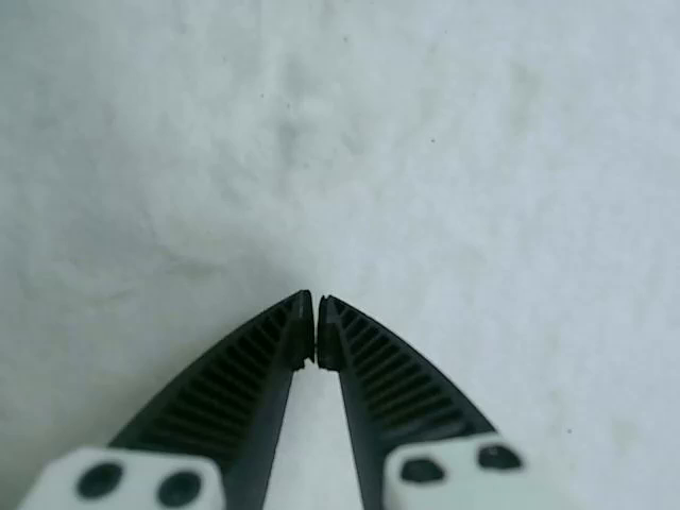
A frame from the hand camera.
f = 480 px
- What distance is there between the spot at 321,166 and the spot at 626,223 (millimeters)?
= 129
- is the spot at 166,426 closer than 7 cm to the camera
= No.
